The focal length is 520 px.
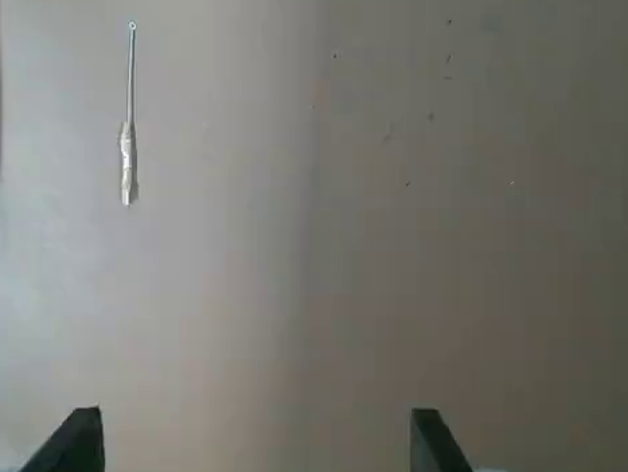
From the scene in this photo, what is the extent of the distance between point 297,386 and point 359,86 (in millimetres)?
351

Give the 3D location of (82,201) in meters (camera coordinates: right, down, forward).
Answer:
(-0.262, -0.040, 0.577)

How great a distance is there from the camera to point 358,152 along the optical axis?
1.856 feet

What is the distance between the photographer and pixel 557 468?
2.096ft

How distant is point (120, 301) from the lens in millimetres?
601

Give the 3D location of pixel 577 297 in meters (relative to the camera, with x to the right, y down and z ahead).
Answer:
(0.295, 0.070, 0.596)

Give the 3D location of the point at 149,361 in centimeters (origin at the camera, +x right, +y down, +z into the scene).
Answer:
(-19.7, 15.0, 61.7)

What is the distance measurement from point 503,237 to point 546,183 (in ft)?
0.238

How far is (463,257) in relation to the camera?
0.588 metres

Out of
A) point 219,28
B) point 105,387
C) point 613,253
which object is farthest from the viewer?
point 105,387

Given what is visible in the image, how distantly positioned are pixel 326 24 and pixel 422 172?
186 millimetres

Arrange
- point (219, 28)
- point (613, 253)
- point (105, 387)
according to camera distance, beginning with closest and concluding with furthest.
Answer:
point (219, 28)
point (613, 253)
point (105, 387)

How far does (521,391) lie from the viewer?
24.40 inches

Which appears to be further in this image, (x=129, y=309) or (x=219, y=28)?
(x=129, y=309)

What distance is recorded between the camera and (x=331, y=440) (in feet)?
2.082

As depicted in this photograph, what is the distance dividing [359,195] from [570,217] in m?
0.231

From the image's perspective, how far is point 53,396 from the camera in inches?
24.69

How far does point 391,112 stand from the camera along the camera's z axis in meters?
0.557

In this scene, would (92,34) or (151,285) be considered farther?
(151,285)

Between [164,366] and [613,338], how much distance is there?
1.711 feet

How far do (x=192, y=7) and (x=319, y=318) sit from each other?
36.6 centimetres

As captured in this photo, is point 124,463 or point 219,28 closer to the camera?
point 219,28

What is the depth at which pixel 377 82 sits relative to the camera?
551 mm
